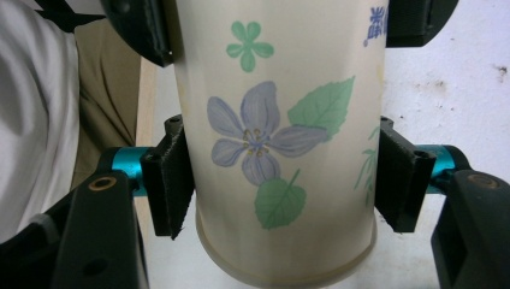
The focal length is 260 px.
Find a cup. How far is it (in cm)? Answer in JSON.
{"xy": [278, 59], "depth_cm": 6.0}
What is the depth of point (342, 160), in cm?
7.1
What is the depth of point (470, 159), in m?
0.19
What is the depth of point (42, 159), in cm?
22.7
